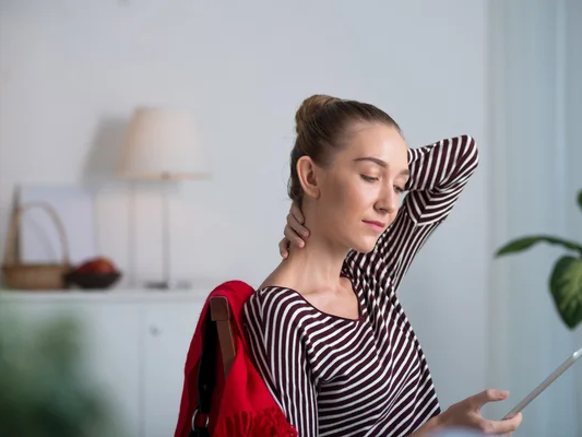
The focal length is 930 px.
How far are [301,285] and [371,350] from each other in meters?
0.13

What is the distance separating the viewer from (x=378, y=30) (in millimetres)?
4440

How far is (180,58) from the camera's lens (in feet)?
14.2

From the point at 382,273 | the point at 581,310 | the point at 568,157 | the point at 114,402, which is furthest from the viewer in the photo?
the point at 568,157

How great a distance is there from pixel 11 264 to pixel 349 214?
129 inches

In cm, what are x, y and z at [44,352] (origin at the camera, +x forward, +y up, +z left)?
(56, -8, 15)

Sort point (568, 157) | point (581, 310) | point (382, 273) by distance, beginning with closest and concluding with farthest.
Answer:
1. point (382, 273)
2. point (581, 310)
3. point (568, 157)

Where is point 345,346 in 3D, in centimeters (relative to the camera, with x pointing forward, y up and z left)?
(122, -17, -7)

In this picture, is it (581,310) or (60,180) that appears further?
(60,180)

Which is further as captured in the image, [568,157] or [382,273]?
[568,157]

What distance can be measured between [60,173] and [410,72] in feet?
5.59

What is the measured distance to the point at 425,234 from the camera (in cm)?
150

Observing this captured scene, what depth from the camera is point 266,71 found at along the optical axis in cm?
437

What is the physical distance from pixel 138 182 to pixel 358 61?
1.19 metres

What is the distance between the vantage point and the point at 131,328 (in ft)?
12.3

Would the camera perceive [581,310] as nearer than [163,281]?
Yes

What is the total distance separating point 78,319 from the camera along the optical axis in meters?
0.61

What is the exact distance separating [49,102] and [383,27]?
1.60m

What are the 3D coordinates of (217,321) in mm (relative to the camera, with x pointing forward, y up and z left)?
(1097, -121, 86)

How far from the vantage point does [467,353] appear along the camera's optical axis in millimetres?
4423

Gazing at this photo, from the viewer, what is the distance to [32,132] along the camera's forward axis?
14.1 feet

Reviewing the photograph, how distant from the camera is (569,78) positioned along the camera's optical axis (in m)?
4.10

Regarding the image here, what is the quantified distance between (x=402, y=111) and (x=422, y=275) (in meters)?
0.78
